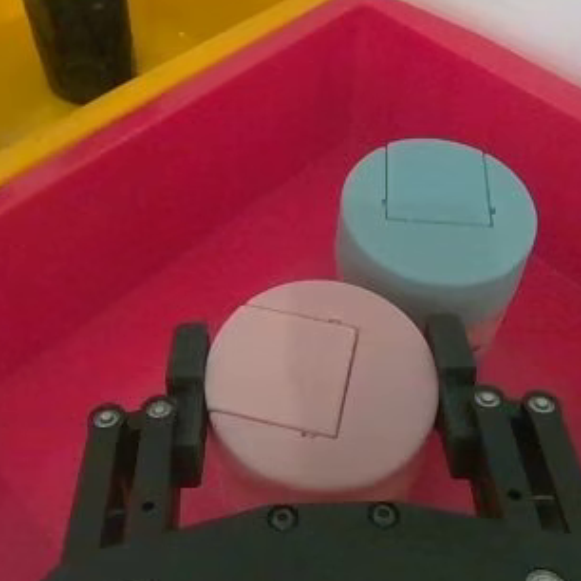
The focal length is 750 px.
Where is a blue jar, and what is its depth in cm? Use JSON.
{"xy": [435, 226], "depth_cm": 18.6}
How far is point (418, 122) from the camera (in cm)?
28.5
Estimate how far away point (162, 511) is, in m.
0.12
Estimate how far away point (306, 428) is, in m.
0.15
